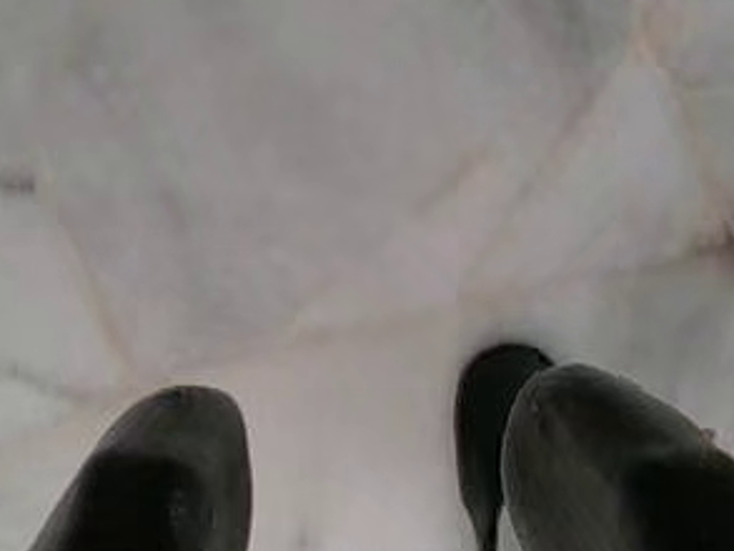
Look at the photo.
the pale marble floor at (1, 76) observed depth - 693 millimetres
depth to the spot at pixel (467, 286) - 660 millimetres
the spot at pixel (692, 73) distance to camera - 656 millimetres
camera-to-spot at pixel (367, 409) distance - 663 millimetres
the spot at pixel (301, 422) range from camera - 667 millimetres
sensor-to-spot at pixel (489, 164) distance - 662 millimetres
the spot at pixel (159, 364) distance from viewpoint - 677 millimetres
range to the spot at pixel (331, 284) - 668 millimetres
